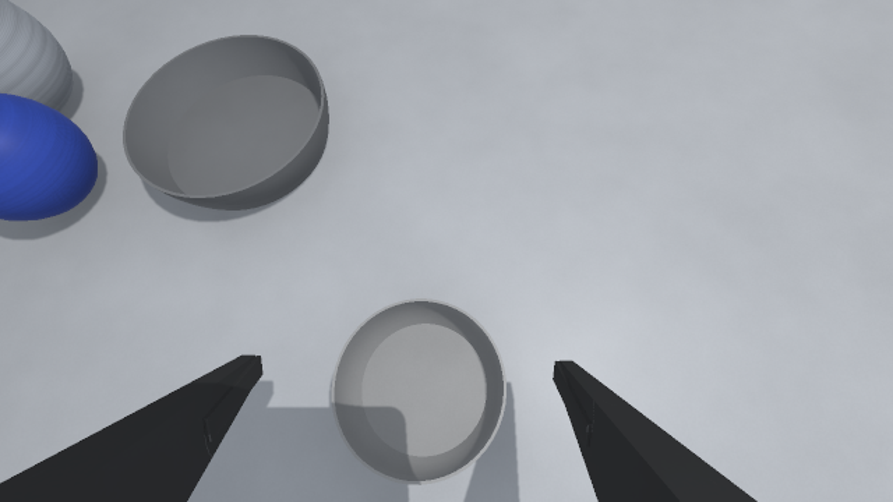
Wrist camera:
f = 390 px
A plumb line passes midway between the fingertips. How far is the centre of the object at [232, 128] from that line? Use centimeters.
About 15.6 cm
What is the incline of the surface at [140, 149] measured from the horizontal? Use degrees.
About 81°
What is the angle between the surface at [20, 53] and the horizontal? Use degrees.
About 77°
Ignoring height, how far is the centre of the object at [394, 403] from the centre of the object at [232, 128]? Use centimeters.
About 15.9 cm
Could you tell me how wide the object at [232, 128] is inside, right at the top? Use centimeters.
About 9.5 cm
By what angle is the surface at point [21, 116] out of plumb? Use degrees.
About 40°
